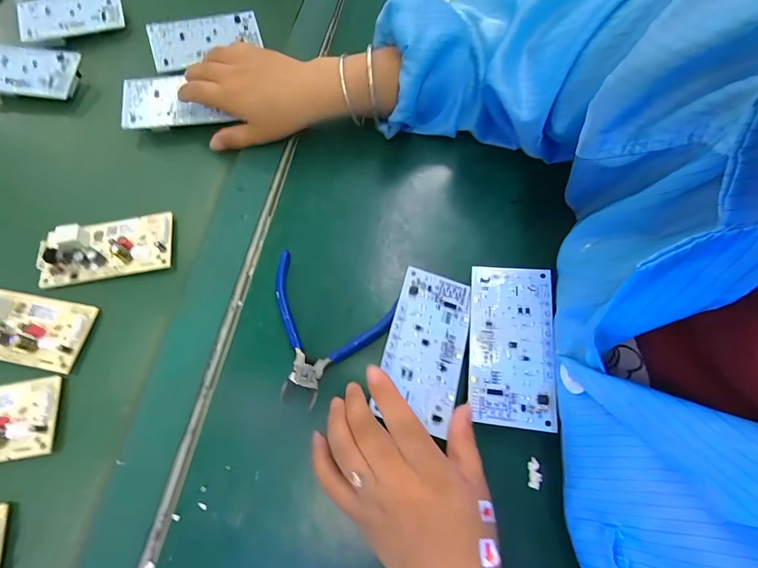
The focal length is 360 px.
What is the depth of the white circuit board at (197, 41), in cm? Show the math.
Opposite edges: (150, 49), (261, 36)
True size ≈ 11.8 cm
Size in the image = √((261 - 150)² + (49 - 36)²) = 112 px
Distance from the camera = focal length × true size / size in the image = 360 × 11.8 / 112 = 37.9 cm
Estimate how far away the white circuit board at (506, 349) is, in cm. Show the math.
Opposite edges: (515, 268), (515, 428)
True size ≈ 11.3 cm
Size in the image = 428 - 268 = 160 px
Distance from the camera = focal length × true size / size in the image = 360 × 11.3 / 160 = 25.4 cm
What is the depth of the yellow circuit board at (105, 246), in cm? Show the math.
Opposite edges: (36, 260), (173, 240)
True size ≈ 11.9 cm
Size in the image = √((173 - 36)² + (260 - 240)²) = 138 px
Distance from the camera = focal length × true size / size in the image = 360 × 11.9 / 138 = 31.0 cm
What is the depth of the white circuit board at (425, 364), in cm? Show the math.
Opposite edges: (469, 286), (432, 436)
True size ≈ 11.2 cm
Size in the image = √((469 - 432)² + (436 - 286)²) = 154 px
Distance from the camera = focal length × true size / size in the image = 360 × 11.2 / 154 = 26.2 cm
